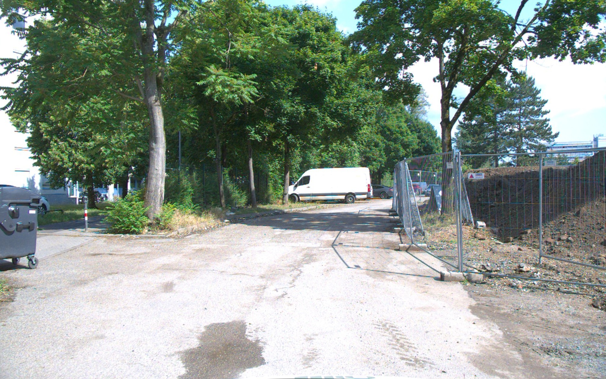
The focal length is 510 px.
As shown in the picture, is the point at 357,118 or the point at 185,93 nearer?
the point at 185,93

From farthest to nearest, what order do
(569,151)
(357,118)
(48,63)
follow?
1. (357,118)
2. (48,63)
3. (569,151)

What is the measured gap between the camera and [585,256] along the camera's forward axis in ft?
32.2

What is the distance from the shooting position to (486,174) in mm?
27214

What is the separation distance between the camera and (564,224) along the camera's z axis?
12.2 meters

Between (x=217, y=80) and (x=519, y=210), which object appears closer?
(x=519, y=210)

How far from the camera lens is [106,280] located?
812 cm

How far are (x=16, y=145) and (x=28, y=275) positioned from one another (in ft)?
127

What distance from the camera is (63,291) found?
724cm

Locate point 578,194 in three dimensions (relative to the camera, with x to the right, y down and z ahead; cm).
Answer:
(682, 19, 1285)

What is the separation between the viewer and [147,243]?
13.1 metres

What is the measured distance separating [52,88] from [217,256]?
7.69 m

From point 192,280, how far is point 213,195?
567 inches

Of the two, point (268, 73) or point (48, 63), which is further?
point (268, 73)

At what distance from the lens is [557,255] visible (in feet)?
30.3

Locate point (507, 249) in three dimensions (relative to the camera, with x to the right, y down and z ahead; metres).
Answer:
(4.29, 1.29, 10.94)

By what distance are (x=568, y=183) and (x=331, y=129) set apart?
17224mm

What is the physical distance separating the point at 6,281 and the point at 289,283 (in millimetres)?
4230

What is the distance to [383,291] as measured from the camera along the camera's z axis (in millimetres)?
7320

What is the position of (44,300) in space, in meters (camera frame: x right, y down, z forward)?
(-3.53, 1.46, 6.83)

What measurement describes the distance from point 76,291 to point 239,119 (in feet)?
60.9

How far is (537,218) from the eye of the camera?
13.1m

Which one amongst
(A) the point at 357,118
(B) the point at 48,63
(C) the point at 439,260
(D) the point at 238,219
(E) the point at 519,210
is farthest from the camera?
(A) the point at 357,118
